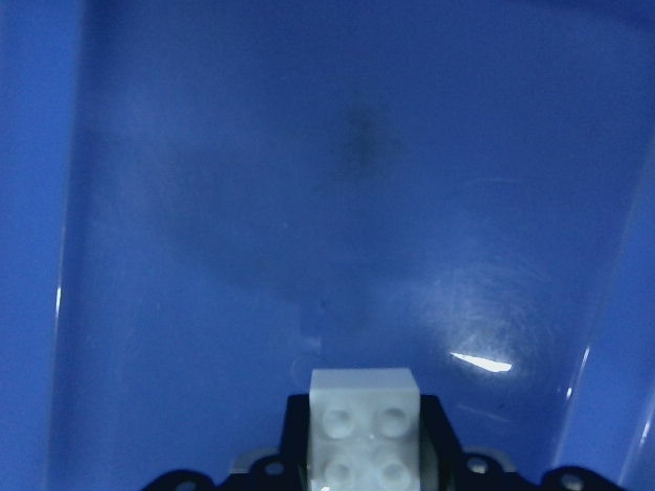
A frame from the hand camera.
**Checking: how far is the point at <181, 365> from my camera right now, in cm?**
20.6 centimetres

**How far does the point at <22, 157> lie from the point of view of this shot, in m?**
0.171 metres

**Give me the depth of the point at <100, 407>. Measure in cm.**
21.2 centimetres

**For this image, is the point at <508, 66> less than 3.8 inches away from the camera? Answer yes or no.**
no

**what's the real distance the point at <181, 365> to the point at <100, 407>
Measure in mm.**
42 millimetres

